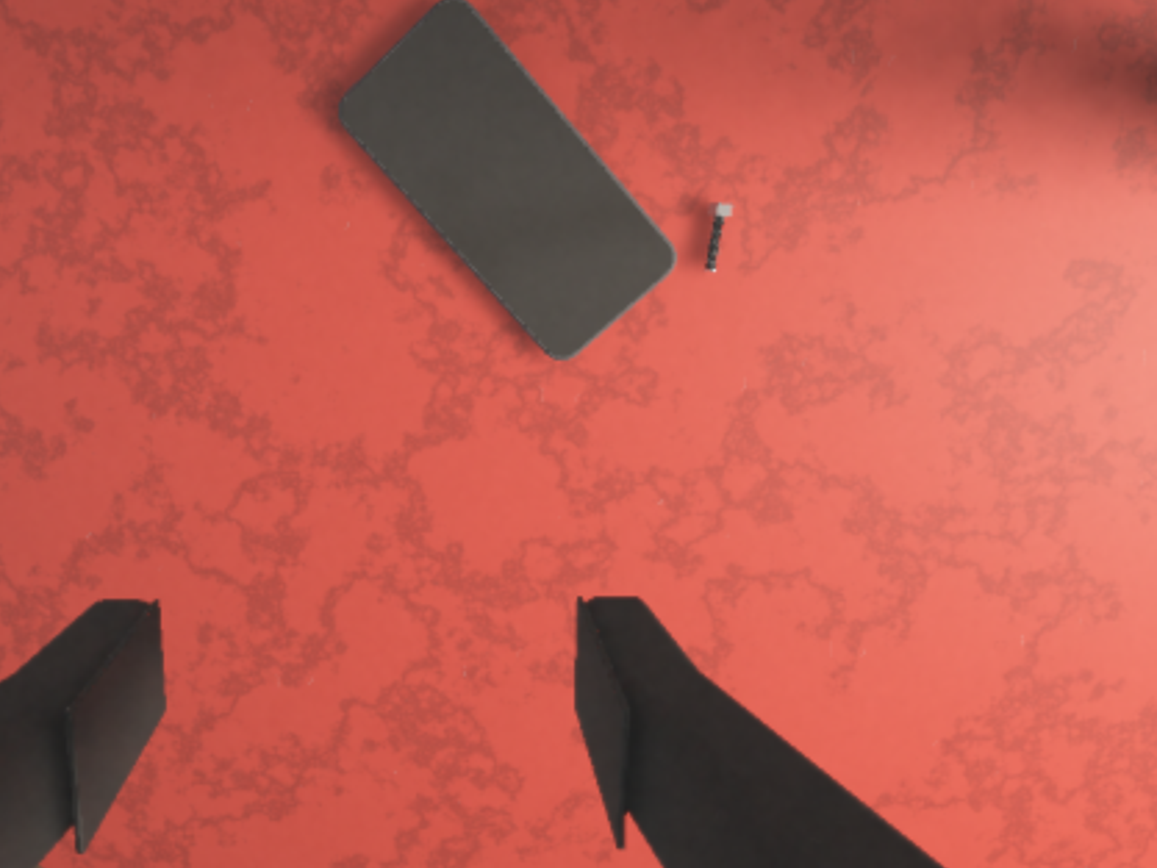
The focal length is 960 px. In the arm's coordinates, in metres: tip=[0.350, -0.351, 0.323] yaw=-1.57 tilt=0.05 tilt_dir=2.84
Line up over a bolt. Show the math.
Bolt: pixel (717, 231)
Spot straight below the gripper: (423, 342)
Gap right in the picture ≈ 0.131 m
Gap up in the picture ≈ 0.050 m
Picture right, in the arm's axes = (cos(yaw), sin(yaw)) = (cos(-1.57), sin(-1.57)) = (0.001, -1.000)
Picture up, in the arm's axes = (-sin(yaw), cos(yaw)) = (1.000, 0.001)
Move = gap right × picture right + gap up × picture up = 0.131 × (0.001, -1.000) + 0.050 × (1.000, 0.001) = (0.050, -0.131) m
Target = tip + move = (0.350, -0.351) + (0.050, -0.131) = (0.400, -0.482) m
Length of the move = √(0.050² + (-0.131)²) = 0.140 m
Lined up before moving (within 0.02 m)? 0.140 ≥ 0.02, so no
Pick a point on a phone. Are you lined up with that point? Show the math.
Phone: pixel (506, 178)
Spot straight below the gripper: (423, 342)
Gap right in the picture ≈ 0.038 m
Gap up in the picture ≈ 0.073 m
Picture right, in the arm's axes = (cos(yaw), sin(yaw)) = (cos(-1.57), sin(-1.57)) = (0.001, -1.000)
Picture up, in the arm's axes = (-sin(yaw), cos(yaw)) = (1.000, 0.001)
Move = gap right × picture right + gap up × picture up = 0.038 × (0.001, -1.000) + 0.073 × (1.000, 0.001) = (0.073, -0.038) m
Target = tip + move = (0.350, -0.351) + (0.073, -0.038) = (0.423, -0.389) m
Length of the move = √(0.073² + (-0.038)²) = 0.082 m
Lined up (within 0.02 m)? 0.082 ≥ 0.02, so no
